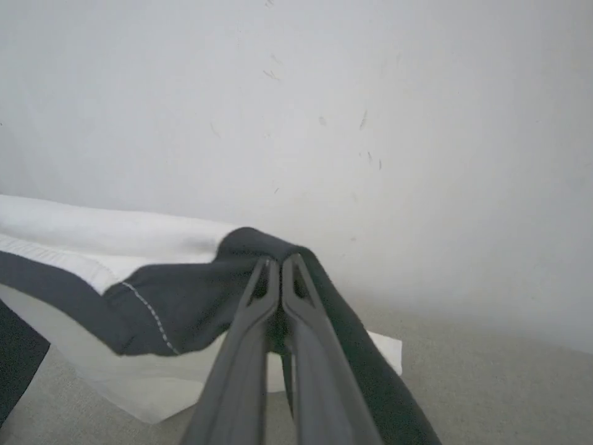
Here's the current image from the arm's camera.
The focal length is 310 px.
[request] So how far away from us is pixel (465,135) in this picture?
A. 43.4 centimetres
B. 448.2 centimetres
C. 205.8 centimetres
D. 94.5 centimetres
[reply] A.
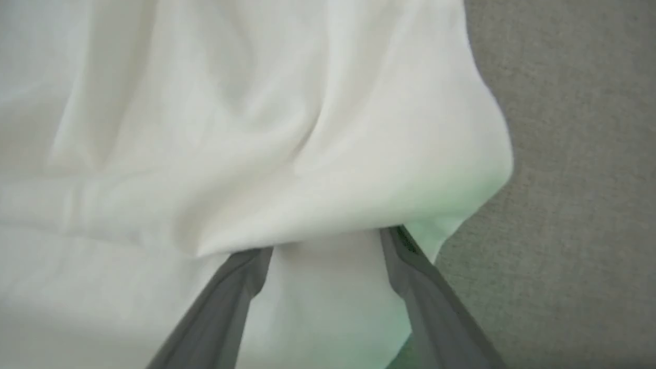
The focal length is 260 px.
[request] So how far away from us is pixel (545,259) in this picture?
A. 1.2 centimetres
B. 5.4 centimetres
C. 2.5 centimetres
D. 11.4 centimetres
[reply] D.
